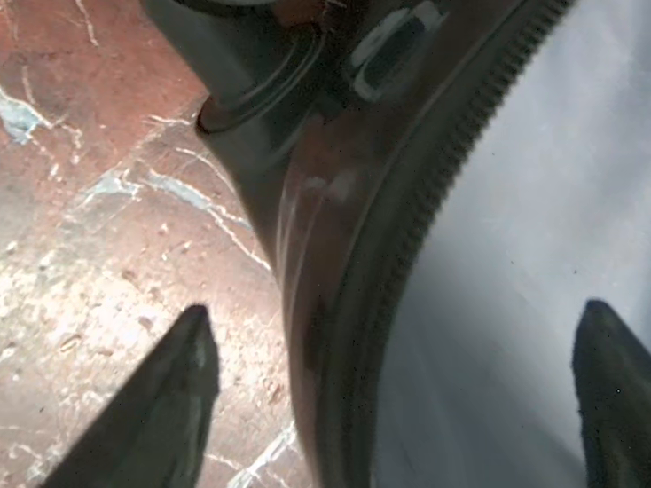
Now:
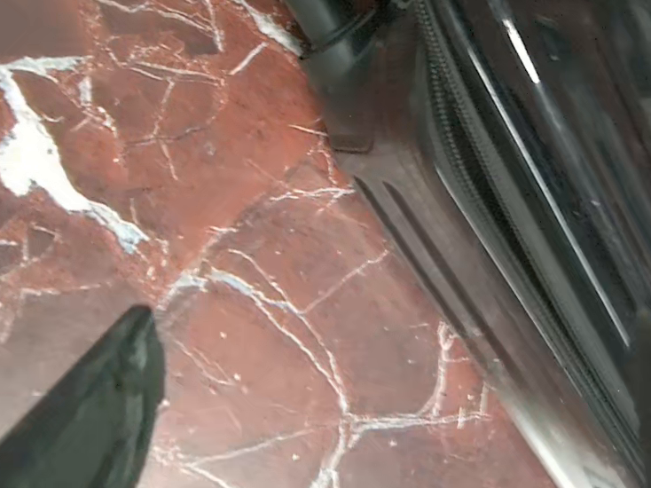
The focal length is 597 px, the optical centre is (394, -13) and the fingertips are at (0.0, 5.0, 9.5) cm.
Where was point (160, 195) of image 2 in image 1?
[70, 65]
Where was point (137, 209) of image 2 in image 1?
[32, 83]
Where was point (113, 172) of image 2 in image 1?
out of view
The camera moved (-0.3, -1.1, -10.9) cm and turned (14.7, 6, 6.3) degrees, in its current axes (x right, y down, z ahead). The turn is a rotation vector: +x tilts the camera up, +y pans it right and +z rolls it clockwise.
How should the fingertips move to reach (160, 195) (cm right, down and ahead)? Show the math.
In image 1: (70, 65)
Lens distortion: small
Corrected for the turn = (70, 65) rotated by (-14.7, -6, -6.3) degrees = (-26, 287)
Disparity in x = -26 - 160 = -186 px
Pixels from centre = -26 - 394 = -420 px
Depth = (focal length * move right - pixels from centre * move ahead) / disparity = (597 * (-0.3) - (-420) * (-10.9)) / (-186) = (-179.1 - 4578) / (-186) = -4757.1 / (-186) = 25.6 cm
Right of the camera ≈ -10.0 cm
Down from the camera ≈ 8.3 cm
Offset = (right, down, depth) - fingertips = (-10.0, 8.3, 25.6) - (0.0, 5.0, 9.5) = (-10.0, 3.3, 16.1) cm
If I closed now, would that point be between the fingertips? no
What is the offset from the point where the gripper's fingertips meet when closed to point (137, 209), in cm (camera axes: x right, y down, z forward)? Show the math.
In image 1: (32, 83)
Lens distortion: small
Corrected for the turn = (32, 83) rotated by (-14.7, -6, -6.3) degrees = (-75, 317)
Disparity in x = -75 - 137 = -212 px
Pixels from centre = -75 - 394 = -469 px
Depth = (focal length * move right - pixels from centre * move ahead) / disparity = (597 * (-0.3) - (-469) * (-10.9)) / (-212) = (-179.1 - 5112.1) / (-212) = -5291.2 / (-212) = 25.0 cm
Right of the camera ≈ -10.8 cm
Down from the camera ≈ 8.7 cm
Offset = (right, down, depth) - fingertips = (-10.8, 8.7, 25.0) - (0.0, 5.0, 9.5) = (-10.8, 3.7, 15.5) cm
If I closed now, would that point be between the fingertips? no
